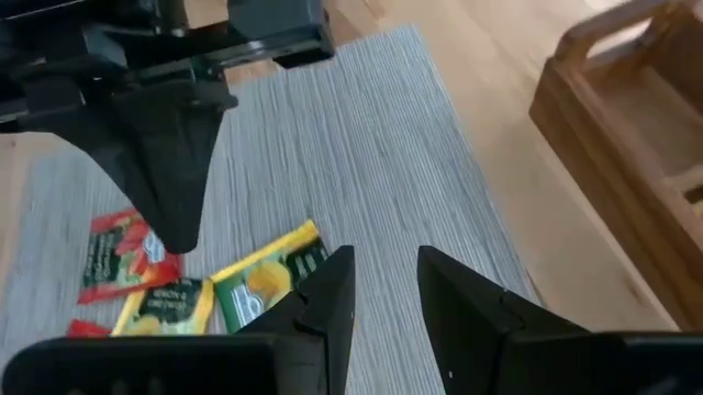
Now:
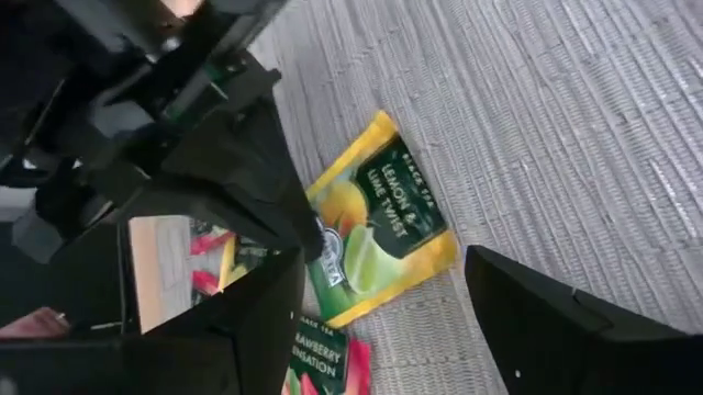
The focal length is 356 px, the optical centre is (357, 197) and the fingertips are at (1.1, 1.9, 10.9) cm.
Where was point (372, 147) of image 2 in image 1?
[299, 242]
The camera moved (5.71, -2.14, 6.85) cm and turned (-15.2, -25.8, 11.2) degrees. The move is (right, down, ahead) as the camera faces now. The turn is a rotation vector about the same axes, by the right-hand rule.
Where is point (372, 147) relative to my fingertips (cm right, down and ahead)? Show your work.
Same point in image 1: (299, 242)
Lens distortion: small
With the camera's turn undone = (299, 242) rotated by (15.2, 25.8, -11.2) degrees = (463, 140)
Shift in x = 463 - 372 = 91 px
Pixels from centre = 463 - 357 = 106 px
Depth = (focal length * move right - pixels from centre * move ahead) / shift = (356 * 5.71 - 106 * 6.85) / 91 = (2032.76 - 726.1) / 91 = 1306.66 / 91 = 14.4 cm
Right of the camera = (x - centre x) * depth / focal length = (372 - 357) * 14.4 / 356 = 0.6 cm
Down from the camera = (y - centre y) * depth / focal length = (147 - 197) * 14.4 / 356 = -2.0 cm
From the fingertips = (right, down, depth) - fingertips = (0.6, -2.0, 14.4) - (1.1, 1.9, 10.9) = (-0.5, -3.9, 3.5) cm
Between the fingers? no
